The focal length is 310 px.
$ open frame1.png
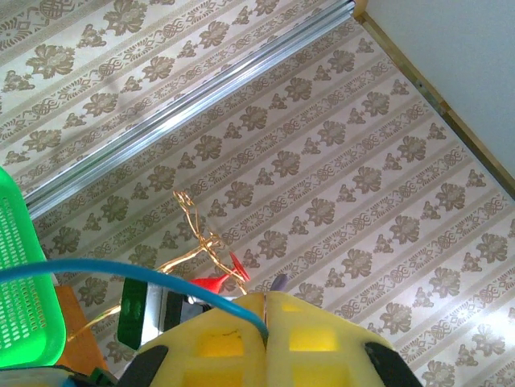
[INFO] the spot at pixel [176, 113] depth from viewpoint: 75.9cm
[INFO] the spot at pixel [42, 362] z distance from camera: 39.5cm
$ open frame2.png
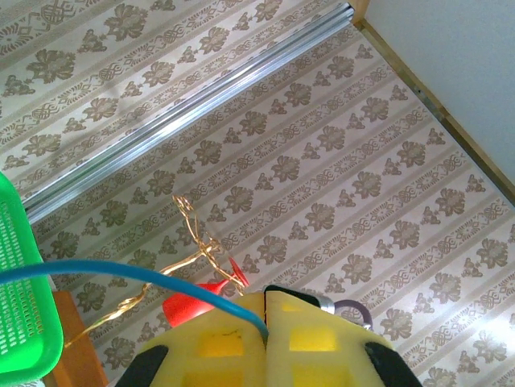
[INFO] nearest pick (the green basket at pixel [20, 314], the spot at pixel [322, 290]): the green basket at pixel [20, 314]
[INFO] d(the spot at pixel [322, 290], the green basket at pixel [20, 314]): 54.6cm
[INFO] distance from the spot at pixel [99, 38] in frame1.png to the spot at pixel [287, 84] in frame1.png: 44.0cm
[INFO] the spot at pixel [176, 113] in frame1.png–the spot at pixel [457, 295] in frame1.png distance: 76.4cm
